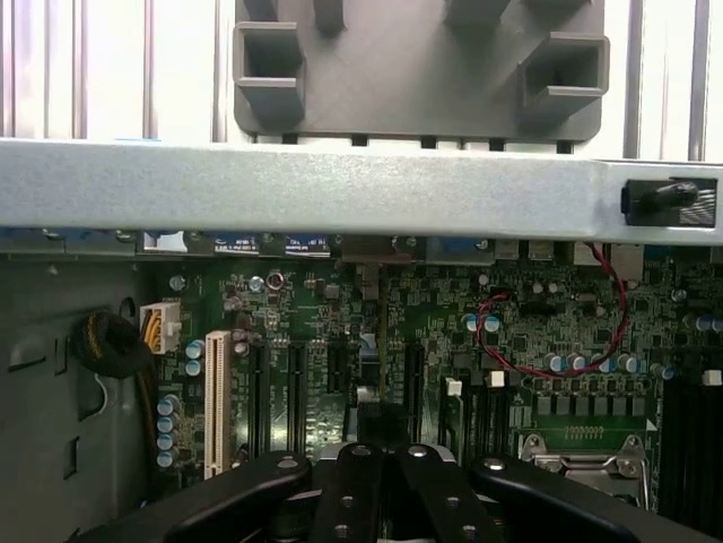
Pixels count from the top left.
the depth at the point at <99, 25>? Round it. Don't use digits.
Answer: Twenty-five centimetres
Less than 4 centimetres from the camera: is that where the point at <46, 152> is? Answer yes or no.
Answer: No
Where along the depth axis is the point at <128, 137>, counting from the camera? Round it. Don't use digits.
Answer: Twenty-five centimetres
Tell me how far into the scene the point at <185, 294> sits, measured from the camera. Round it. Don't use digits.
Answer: Twenty-three centimetres
